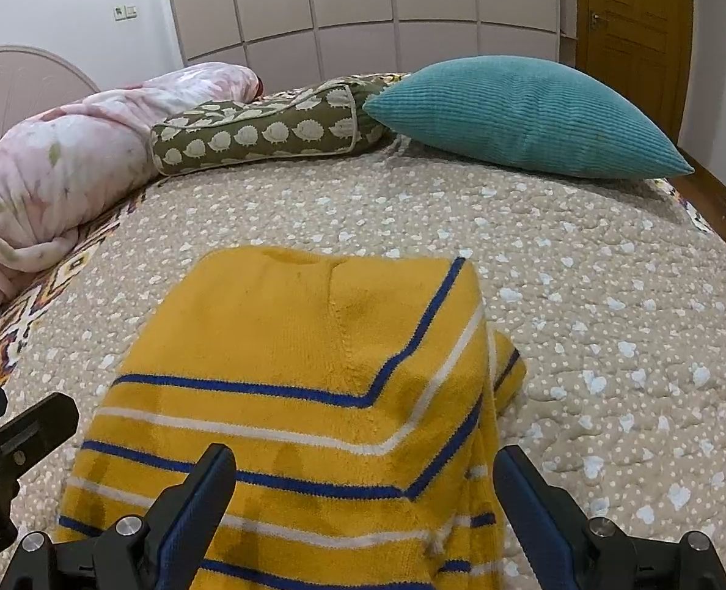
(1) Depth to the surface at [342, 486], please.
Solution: Relative to the camera, the surface at [342, 486] sits at a depth of 13.0 centimetres.
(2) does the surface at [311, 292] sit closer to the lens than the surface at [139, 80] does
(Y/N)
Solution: Y
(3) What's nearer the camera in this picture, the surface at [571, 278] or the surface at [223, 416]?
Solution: Of the two, the surface at [571, 278] and the surface at [223, 416], the one nearest the camera is the surface at [223, 416].
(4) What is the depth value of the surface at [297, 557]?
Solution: The surface at [297, 557] lies at roughly 10.8 centimetres from the camera.
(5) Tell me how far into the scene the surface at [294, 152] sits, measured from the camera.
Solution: The camera is separated from the surface at [294, 152] by 53.0 centimetres.
